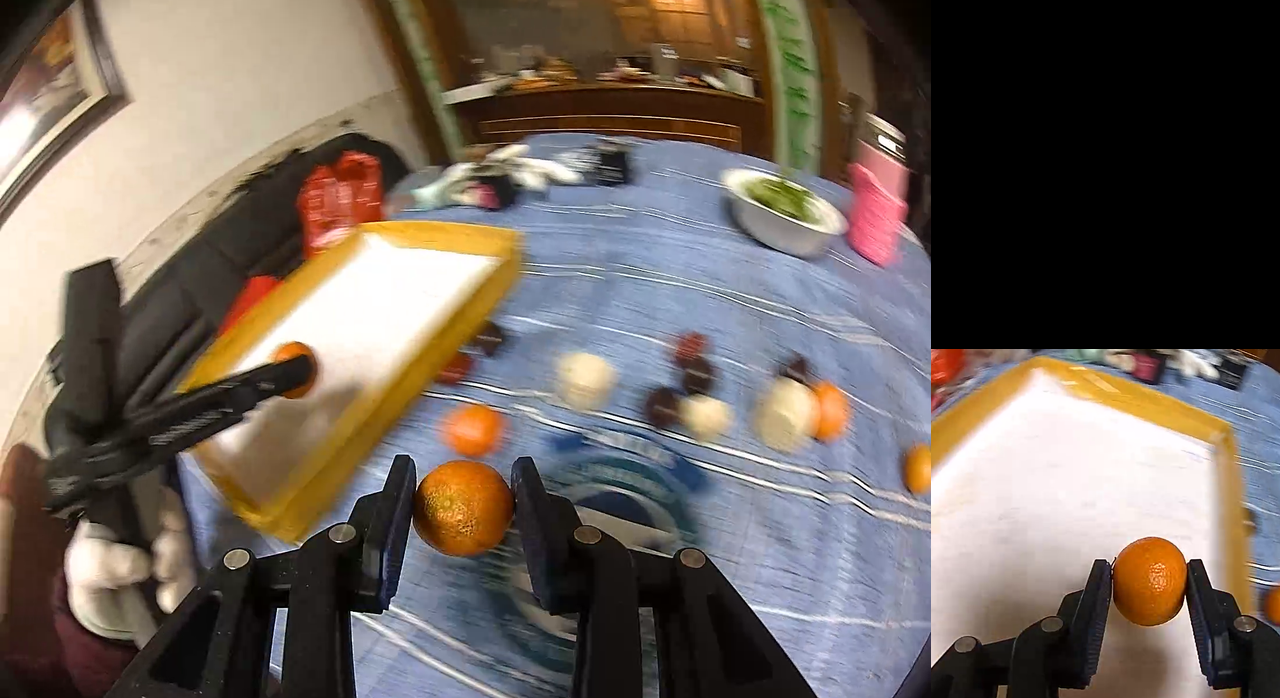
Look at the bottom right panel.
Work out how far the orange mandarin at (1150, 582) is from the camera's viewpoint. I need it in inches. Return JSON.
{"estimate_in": 4.2}
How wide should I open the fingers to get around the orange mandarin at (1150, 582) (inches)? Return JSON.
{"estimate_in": 1.1}
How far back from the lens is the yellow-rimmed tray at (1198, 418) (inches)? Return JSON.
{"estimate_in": 11.9}
